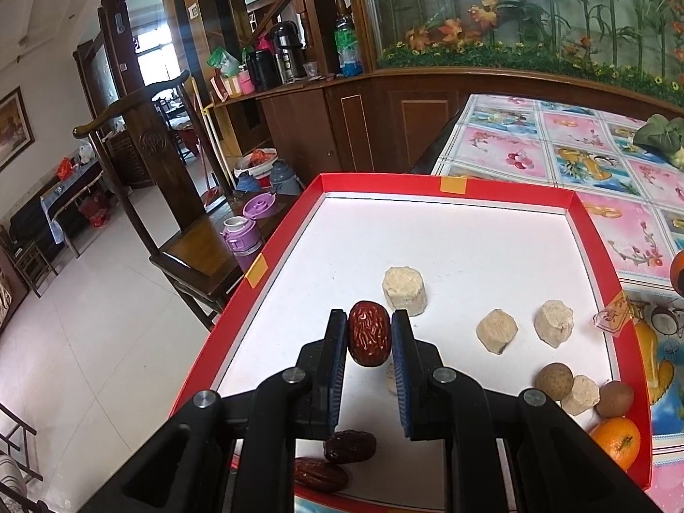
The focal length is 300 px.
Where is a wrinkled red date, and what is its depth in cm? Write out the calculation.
Pixel: (367, 318)
Opposite edges: (369, 301), (369, 366)
Size in the image = 366 - 301 = 65 px
Actual size ~ 2.7 cm
Depth = focal length * actual size / size in the image = 300 * 2.7 / 65 = 12.5 cm
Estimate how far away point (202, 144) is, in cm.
91.6
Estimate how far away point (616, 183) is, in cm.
29.4
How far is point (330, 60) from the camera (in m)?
1.32
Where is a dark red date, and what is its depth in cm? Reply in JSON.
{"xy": [346, 447], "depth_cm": 11.9}
